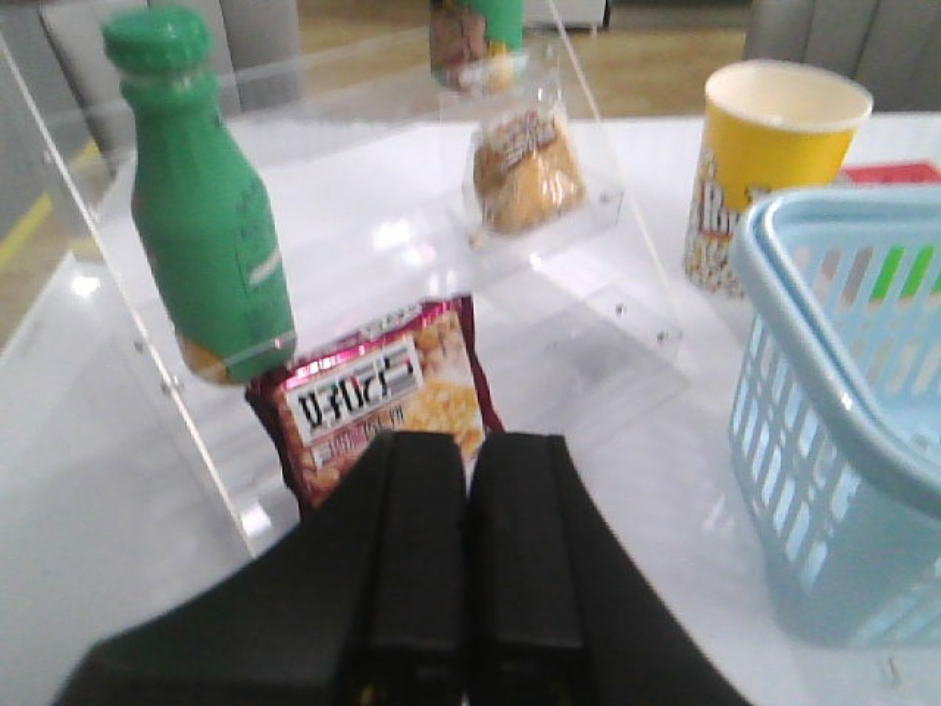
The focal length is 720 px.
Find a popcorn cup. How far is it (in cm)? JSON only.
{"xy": [759, 103], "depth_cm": 57.9}
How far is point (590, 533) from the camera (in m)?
0.09
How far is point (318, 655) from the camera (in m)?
0.06
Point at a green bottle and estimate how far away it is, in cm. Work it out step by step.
Pixel: (200, 209)
Edges: (132, 215), (255, 171)
Size in the image = √((255 - 132)² + (215 - 171)²) = 131 px
Actual size ≈ 6.2 cm
Distance = focal length · actual size / size in the image = 720 · 6.2 / 131 = 34.1 cm
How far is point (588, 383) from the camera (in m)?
0.56
